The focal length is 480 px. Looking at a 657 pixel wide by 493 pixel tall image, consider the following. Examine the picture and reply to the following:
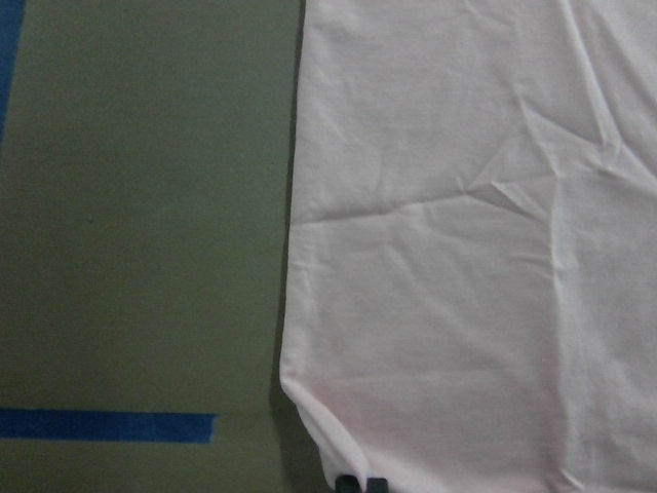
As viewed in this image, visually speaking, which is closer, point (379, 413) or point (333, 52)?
point (379, 413)

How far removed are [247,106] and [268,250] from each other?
59 millimetres

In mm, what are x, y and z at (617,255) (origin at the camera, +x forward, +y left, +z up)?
(191, -116, -2)

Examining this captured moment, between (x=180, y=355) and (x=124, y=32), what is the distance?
0.130 m

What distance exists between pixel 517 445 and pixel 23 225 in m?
0.201

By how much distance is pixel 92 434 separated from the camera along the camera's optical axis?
0.548ft

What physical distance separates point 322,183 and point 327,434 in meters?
0.093

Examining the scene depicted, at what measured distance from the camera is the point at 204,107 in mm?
189

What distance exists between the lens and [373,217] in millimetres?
187

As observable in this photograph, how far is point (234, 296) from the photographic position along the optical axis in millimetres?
178

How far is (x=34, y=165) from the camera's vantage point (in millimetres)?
180

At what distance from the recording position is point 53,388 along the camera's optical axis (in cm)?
16.9

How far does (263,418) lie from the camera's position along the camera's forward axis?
0.565 feet

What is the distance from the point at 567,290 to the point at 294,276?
4.22 inches

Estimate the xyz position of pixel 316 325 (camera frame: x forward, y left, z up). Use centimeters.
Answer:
(17.8, 0.5, -2.8)

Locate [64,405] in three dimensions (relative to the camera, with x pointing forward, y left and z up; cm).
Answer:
(16.8, 9.3, -5.5)

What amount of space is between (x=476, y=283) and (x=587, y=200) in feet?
0.193

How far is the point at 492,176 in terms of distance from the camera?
193 millimetres

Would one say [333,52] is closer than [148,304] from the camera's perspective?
No

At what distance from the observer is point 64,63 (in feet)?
0.615
